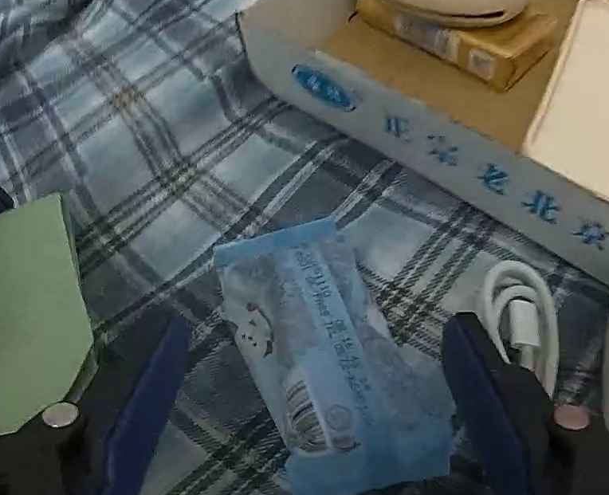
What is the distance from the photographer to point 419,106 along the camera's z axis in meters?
0.144

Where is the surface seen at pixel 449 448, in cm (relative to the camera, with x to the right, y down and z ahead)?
(3.4, 4.9, 10.7)

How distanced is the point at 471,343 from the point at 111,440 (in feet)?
0.242

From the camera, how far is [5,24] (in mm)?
260

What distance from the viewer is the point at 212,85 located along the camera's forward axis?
0.202 meters

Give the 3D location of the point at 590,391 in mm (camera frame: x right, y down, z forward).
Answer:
(86, 46, 127)

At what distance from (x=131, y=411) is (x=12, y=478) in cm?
2.6

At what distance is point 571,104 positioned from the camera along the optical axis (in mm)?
183

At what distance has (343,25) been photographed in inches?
9.06

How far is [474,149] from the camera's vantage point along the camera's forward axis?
0.141 metres

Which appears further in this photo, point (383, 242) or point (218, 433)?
point (383, 242)

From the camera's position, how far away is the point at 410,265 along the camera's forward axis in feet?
0.524

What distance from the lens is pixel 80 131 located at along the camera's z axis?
8.49 inches

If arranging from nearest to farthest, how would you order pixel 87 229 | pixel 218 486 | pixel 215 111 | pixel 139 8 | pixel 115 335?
1. pixel 218 486
2. pixel 115 335
3. pixel 87 229
4. pixel 215 111
5. pixel 139 8

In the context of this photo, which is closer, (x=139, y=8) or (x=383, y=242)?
(x=383, y=242)

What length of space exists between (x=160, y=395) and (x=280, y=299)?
42 mm

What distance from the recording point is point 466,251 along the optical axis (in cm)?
16.0

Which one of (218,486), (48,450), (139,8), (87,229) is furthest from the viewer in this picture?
(139,8)

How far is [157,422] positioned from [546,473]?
0.073 m

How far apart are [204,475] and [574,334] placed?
0.120 m

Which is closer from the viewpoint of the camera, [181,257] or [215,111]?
[181,257]

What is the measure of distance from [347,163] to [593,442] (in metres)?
0.135

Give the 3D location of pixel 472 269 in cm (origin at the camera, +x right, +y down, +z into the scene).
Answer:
(5.5, 0.8, 15.5)
